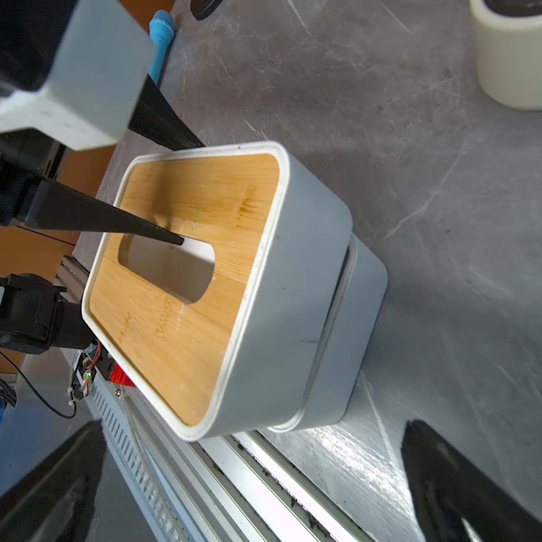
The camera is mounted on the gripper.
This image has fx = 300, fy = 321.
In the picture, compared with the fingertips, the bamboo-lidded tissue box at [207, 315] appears higher.
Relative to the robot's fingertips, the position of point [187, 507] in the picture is lower.
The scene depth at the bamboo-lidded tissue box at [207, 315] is 5.4 inches.
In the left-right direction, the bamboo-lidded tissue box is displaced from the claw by 0.9 inches left.
